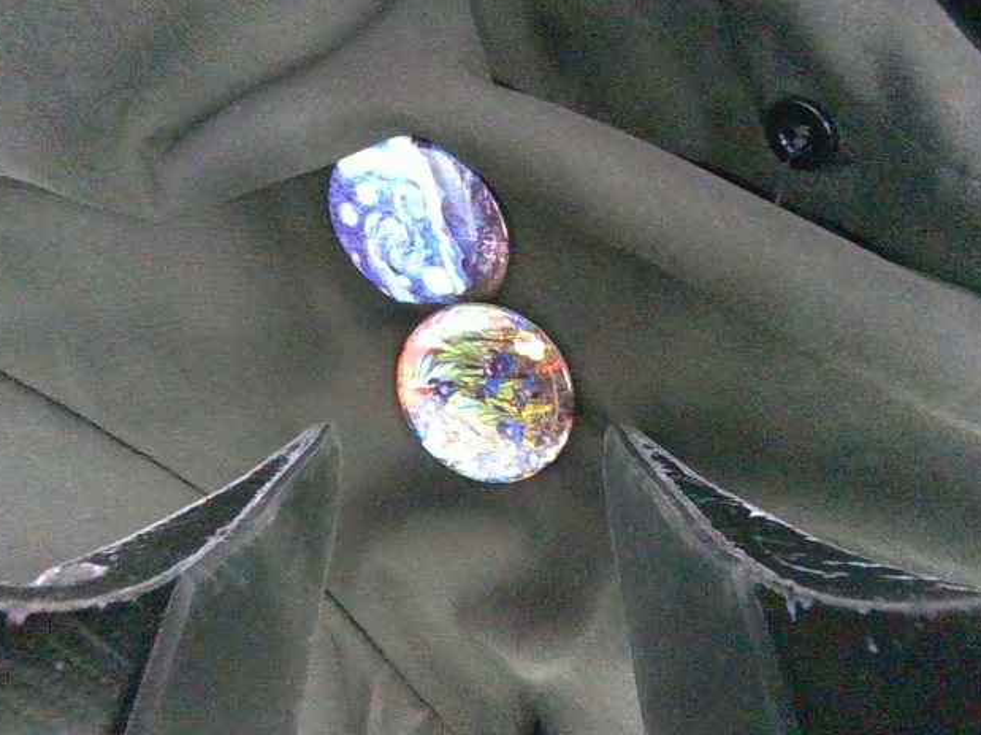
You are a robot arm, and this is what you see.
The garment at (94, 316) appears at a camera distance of 16.0 cm.
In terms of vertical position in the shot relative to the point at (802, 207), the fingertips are further down.
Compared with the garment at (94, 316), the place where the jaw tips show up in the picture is lower.
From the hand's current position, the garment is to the left.
